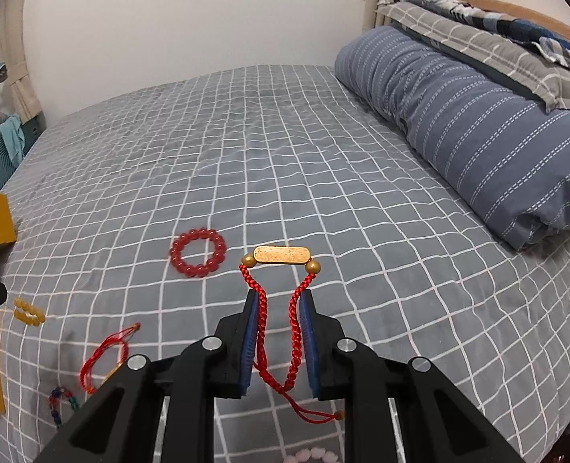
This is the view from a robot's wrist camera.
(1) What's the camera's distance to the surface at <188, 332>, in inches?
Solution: 8 inches or so.
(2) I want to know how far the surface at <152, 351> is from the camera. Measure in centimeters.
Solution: Close to 19 centimeters.
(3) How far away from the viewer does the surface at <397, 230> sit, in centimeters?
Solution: Roughly 30 centimeters.
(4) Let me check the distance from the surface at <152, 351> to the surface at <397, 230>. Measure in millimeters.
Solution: It's about 317 millimeters.
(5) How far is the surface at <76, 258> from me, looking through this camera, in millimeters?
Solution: Maybe 272 millimeters.
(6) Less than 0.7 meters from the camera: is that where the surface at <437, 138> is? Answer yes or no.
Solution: Yes
